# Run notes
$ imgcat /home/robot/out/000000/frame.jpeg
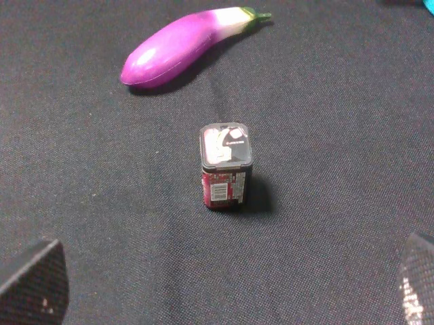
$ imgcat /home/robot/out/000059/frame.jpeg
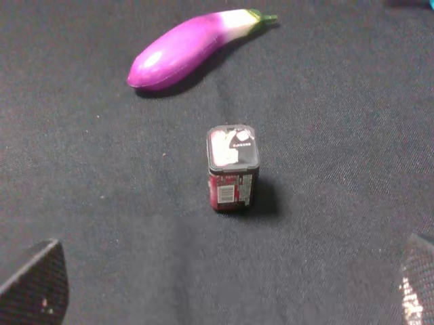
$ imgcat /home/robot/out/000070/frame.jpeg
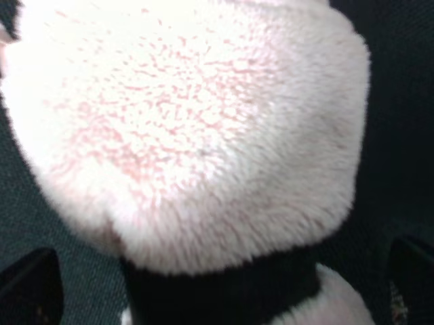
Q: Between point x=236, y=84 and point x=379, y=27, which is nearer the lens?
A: Point x=236, y=84 is the nearer one.
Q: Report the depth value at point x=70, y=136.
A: 8.6 cm or so.
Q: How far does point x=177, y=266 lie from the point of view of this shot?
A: Its depth is about 8.7 cm.
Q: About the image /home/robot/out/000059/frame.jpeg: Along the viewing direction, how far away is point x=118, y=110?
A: Point x=118, y=110 sits about 46.6 cm away.
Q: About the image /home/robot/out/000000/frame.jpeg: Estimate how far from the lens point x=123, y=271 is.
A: The depth is 36.5 cm.
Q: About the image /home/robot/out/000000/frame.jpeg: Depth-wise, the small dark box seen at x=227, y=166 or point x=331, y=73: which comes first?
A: Should be the small dark box seen at x=227, y=166.
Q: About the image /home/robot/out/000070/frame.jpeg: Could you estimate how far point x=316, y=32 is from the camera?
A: Maybe 9.4 cm.
